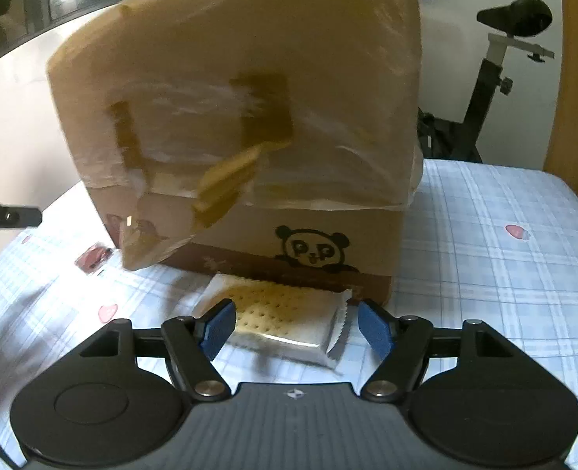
* **measured depth of the surface at column 355, row 136:** 13 cm
* **measured depth of the surface at column 351, row 169:** 14 cm
* **measured depth of the surface at column 81, row 121:** 18 cm
* **measured depth of the surface at column 264, row 107:** 13 cm
